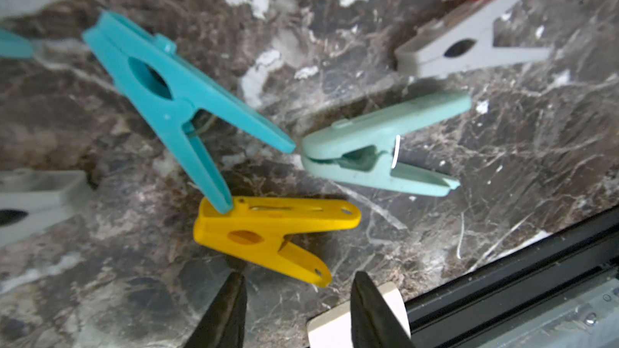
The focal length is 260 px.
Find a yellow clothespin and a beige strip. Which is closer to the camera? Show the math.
Yellow clothespin: at (262, 230), depth ≈ 8.2 cm
Beige strip: at (333, 339), depth ≈ 12.1 cm
Compare the depths: 8.2 < 12.1
Answer: yellow clothespin
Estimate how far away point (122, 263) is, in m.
0.087
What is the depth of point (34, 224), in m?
0.065
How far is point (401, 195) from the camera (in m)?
0.109
